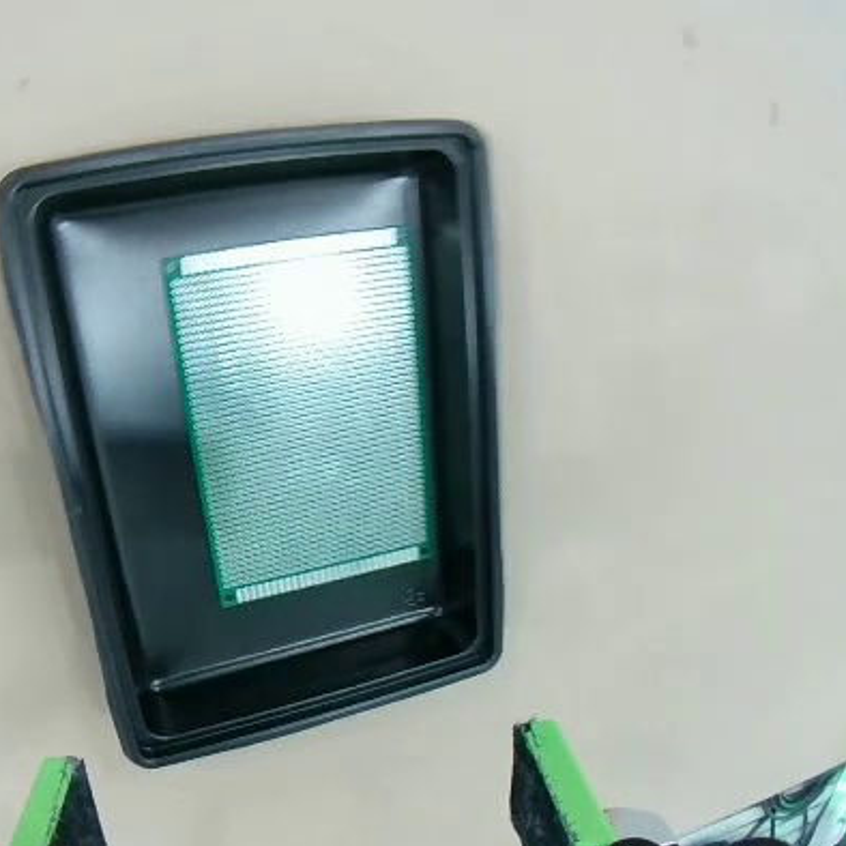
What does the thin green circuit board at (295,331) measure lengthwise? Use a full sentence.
The object referred to as the thin green circuit board at (295,331) is roughly 118 mm long.

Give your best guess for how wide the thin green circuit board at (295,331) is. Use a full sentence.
The width of the thin green circuit board at (295,331) is 79 mm.

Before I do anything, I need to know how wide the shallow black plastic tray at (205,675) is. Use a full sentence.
Measured across, the shallow black plastic tray at (205,675) comes to 133 mm.

